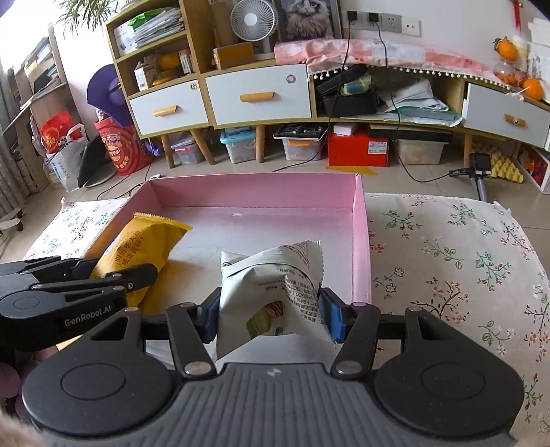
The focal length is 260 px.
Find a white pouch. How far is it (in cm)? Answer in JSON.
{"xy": [275, 292], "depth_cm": 11.5}
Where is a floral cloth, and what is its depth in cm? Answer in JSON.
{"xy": [447, 261], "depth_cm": 19.5}
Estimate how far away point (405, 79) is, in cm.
70.4
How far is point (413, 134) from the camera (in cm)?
76.6
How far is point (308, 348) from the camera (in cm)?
15.5
